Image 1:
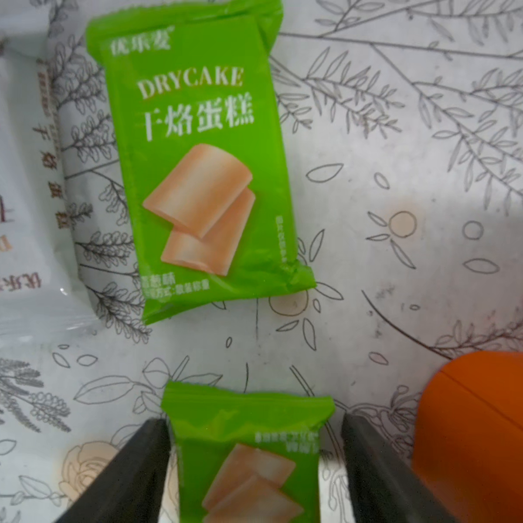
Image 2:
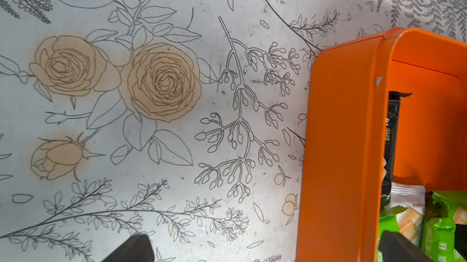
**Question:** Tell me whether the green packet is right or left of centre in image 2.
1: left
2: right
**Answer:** 2

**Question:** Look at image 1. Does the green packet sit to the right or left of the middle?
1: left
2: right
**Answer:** 1

